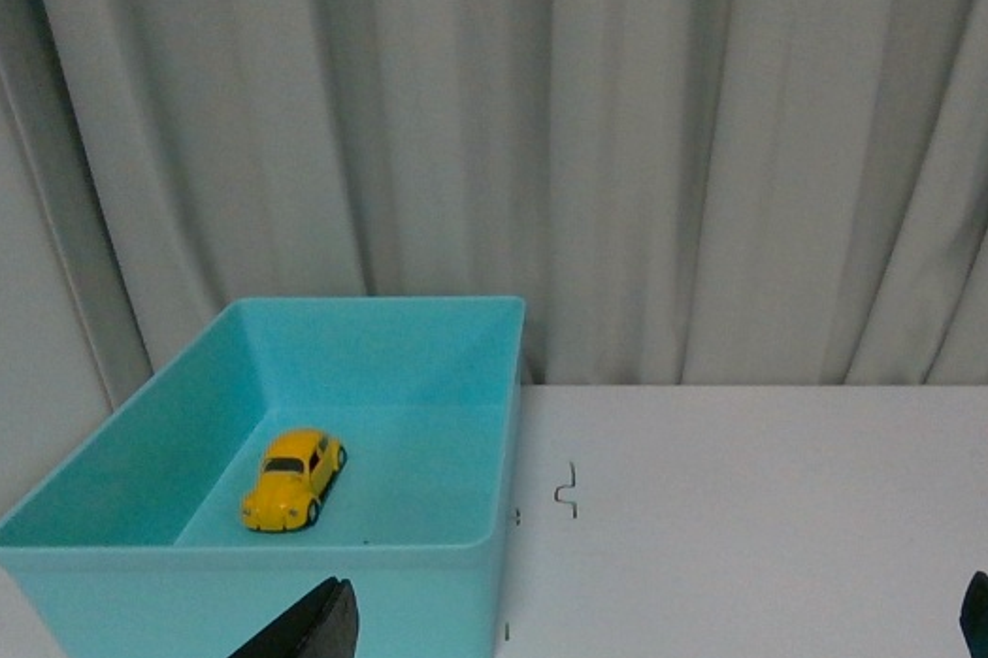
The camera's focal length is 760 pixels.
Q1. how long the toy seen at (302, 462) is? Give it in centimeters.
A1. My estimate is 7.7 cm.

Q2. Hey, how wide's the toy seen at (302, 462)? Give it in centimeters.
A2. Approximately 4.6 cm.

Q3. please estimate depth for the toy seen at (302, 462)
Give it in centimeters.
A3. Roughly 50.9 cm from the viewpoint.

